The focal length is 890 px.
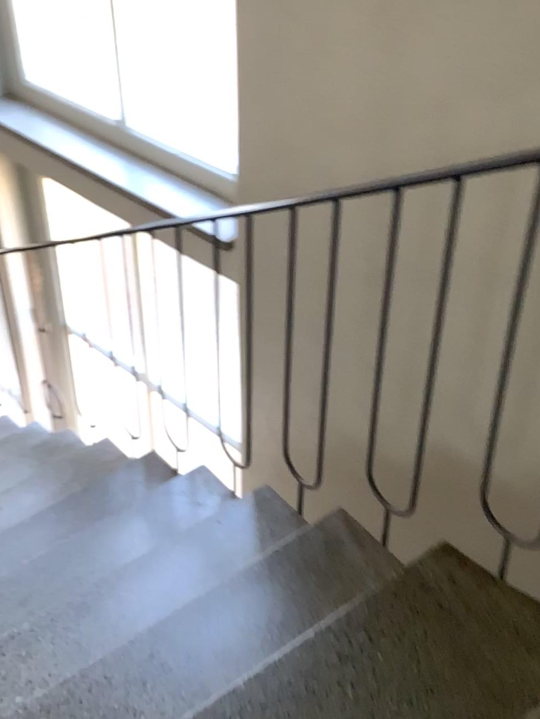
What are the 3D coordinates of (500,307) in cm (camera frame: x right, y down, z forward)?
(54, -12, 209)

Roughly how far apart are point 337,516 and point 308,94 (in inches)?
42.2

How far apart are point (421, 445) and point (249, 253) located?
35.6 inches

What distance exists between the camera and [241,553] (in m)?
2.25

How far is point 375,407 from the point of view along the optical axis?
2.60 meters

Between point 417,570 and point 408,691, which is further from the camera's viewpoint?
point 417,570

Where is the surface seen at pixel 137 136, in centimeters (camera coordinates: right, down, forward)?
(-48, -81, 320)

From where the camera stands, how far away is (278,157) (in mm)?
2399

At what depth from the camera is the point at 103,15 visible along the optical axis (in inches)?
118

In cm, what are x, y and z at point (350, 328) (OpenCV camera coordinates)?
(23, -9, 252)

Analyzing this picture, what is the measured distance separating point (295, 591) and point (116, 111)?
6.51 ft

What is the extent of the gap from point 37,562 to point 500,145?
5.35 ft

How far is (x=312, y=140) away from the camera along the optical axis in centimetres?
228

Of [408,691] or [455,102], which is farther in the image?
[455,102]

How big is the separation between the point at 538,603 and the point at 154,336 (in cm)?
153

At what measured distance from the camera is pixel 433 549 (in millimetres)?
1931

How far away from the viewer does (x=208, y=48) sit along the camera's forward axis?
273cm

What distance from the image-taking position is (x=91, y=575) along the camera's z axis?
2.33 metres

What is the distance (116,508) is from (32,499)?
402 mm

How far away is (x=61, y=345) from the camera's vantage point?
12.0 feet
